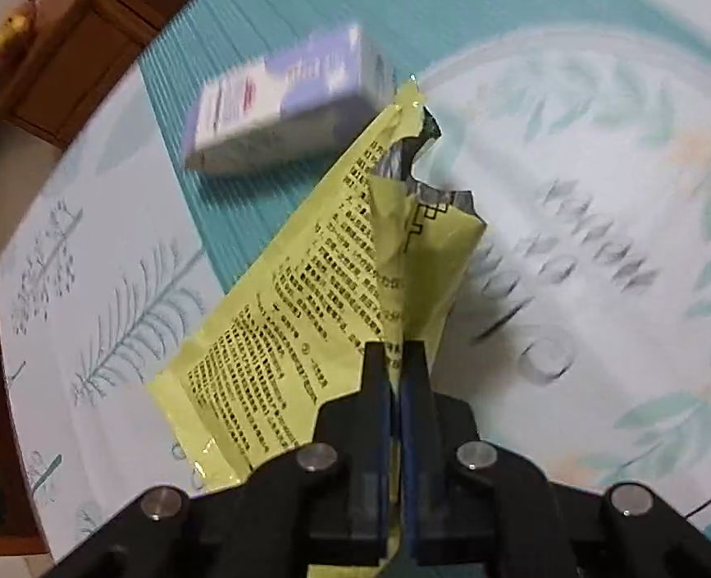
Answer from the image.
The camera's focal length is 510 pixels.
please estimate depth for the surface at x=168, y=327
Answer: Approx. 242 mm
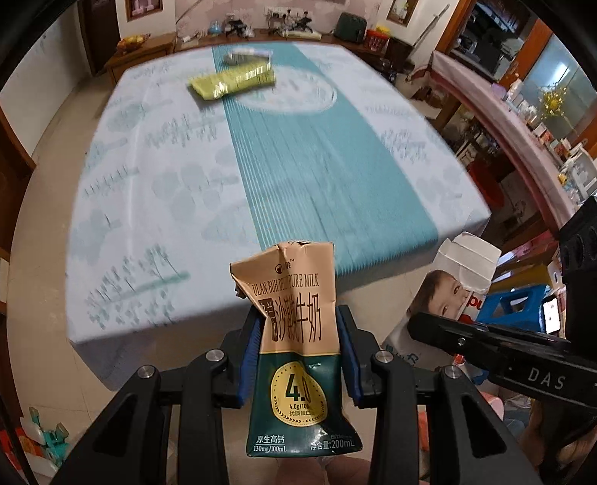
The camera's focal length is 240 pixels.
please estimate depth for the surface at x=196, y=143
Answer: Approx. 276 mm
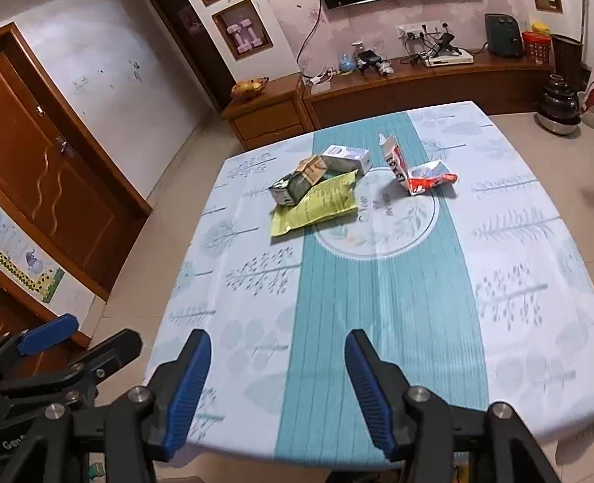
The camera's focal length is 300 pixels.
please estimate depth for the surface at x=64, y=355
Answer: Approx. 1415 mm
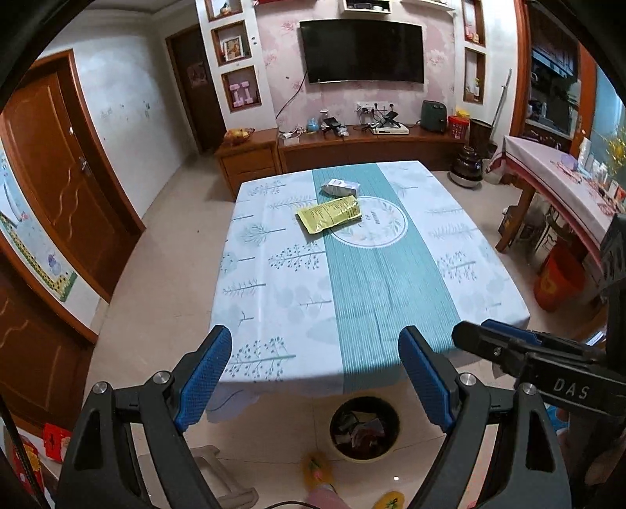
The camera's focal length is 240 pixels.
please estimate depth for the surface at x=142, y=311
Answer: Approx. 1286 mm
